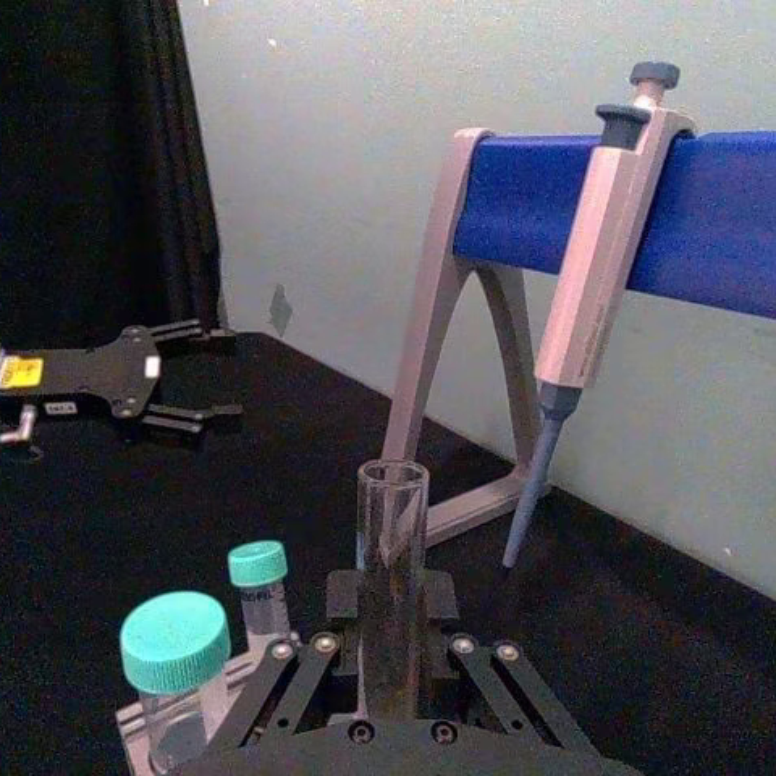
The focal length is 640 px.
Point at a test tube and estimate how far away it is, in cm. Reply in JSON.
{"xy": [175, 639], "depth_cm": 20.0}
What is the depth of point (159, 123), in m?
0.924
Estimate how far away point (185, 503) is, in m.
0.509
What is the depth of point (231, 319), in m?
1.041
